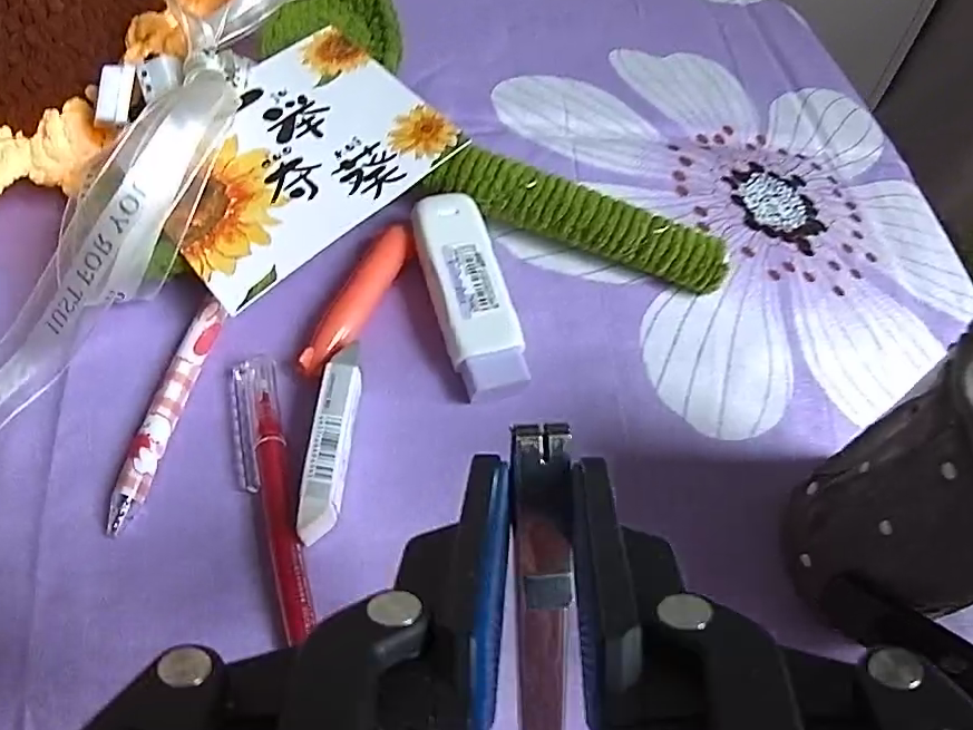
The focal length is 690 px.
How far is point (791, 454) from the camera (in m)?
0.228
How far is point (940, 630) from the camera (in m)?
0.145
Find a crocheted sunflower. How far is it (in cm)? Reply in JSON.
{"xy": [31, 56], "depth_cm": 20.2}
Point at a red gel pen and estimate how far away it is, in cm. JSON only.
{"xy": [273, 482], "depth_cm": 18.5}
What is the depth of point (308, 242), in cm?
21.5
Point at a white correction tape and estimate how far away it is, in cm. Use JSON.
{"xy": [469, 297], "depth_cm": 22.3}
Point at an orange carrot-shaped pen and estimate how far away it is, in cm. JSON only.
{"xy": [354, 297], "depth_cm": 22.1}
